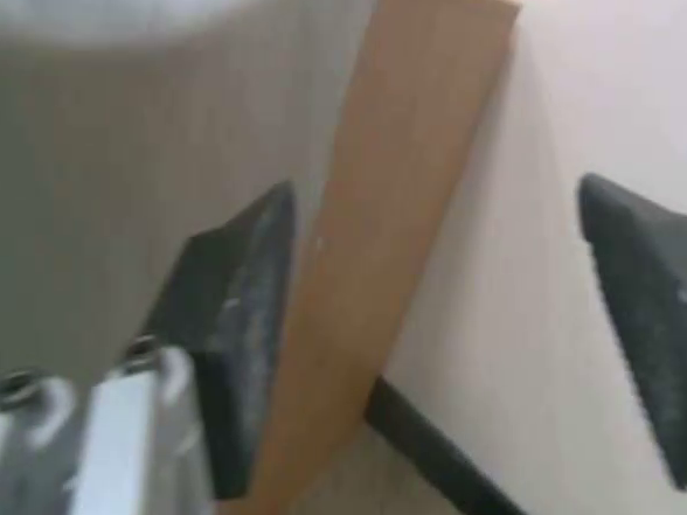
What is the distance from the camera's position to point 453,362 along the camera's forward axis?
699 millimetres

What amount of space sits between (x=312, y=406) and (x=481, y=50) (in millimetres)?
307

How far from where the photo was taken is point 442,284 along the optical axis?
688mm

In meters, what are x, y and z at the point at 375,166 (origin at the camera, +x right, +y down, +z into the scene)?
(0.026, -0.053, 0.435)

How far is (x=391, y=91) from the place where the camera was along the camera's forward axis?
39.9 centimetres

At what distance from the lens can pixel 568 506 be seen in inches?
25.93

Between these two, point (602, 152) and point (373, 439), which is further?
point (373, 439)

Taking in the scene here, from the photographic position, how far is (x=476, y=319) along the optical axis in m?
0.674

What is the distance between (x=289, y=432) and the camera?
21.40 inches

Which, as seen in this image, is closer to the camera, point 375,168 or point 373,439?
point 375,168

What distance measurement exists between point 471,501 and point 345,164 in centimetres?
45.7

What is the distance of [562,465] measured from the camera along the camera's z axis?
65.3cm

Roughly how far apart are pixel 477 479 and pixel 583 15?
1.411 feet

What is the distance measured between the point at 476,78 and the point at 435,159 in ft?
0.239

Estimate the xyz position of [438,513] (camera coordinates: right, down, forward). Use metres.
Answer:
(0.120, 0.237, 0.711)

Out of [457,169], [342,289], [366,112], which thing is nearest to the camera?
[366,112]

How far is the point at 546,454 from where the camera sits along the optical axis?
2.168ft

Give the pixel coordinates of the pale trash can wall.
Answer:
(63, 196)
